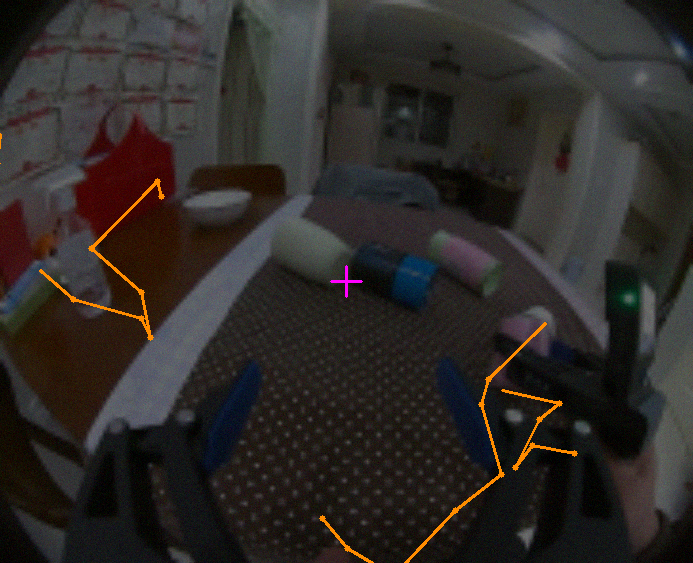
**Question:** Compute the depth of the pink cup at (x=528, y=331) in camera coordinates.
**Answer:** about 8.0 inches

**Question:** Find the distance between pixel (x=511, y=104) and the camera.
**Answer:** about 129.9 inches

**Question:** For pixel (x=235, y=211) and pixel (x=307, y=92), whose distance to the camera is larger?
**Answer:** pixel (x=307, y=92)

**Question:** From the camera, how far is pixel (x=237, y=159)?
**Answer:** about 80.9 inches

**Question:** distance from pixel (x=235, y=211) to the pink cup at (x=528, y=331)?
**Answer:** about 22.6 inches

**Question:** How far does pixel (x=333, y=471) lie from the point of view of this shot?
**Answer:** about 6.5 inches

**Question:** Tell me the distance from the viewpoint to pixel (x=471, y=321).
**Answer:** about 13.4 inches

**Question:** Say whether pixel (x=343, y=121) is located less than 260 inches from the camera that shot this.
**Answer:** yes

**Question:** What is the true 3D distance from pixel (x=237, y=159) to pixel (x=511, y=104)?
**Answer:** about 188.0 inches

